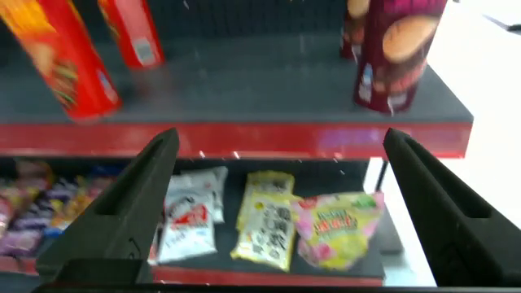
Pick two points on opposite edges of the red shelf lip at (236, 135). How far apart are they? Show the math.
Physical size: about 4.0 cm
Edges: (236, 123), (236, 158)
Size in pixels = 158 - 123 = 35 px
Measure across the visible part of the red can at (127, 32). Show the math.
Physical size: about 6.8 cm
Edges: (113, 38), (153, 22)
Size in pixels = sqrt((153 - 113)^2 + (38 - 22)^2) = 43 px
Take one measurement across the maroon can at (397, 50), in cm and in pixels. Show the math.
Physical size: about 6.1 cm
Edges: (364, 40), (426, 60)
Size in pixels = sqrt((426 - 364)^2 + (60 - 40)^2) = 65 px
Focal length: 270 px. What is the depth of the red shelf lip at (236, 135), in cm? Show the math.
Distance from the camera = focal length * physical size / size in pixels = 270 * 4.0 / 35 = 30.9 cm
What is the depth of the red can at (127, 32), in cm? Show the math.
Distance from the camera = focal length * physical size / size in pixels = 270 * 6.8 / 43 = 42.7 cm
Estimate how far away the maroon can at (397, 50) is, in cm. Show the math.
Distance from the camera = focal length * physical size / size in pixels = 270 * 6.1 / 65 = 25.3 cm
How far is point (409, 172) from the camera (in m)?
0.11
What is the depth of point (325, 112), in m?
0.30
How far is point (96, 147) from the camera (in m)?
0.33
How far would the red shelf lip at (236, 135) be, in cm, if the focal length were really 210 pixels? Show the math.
Distance from the camera = focal length * physical size / size in pixels = 210 * 4.0 / 35 = 24.0 cm
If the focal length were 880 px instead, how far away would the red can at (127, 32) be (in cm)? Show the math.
Distance from the camera = focal length * physical size / size in pixels = 880 * 6.8 / 43 = 139.2 cm
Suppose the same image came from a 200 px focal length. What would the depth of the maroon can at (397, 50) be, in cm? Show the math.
Distance from the camera = focal length * physical size / size in pixels = 200 * 6.1 / 65 = 18.8 cm
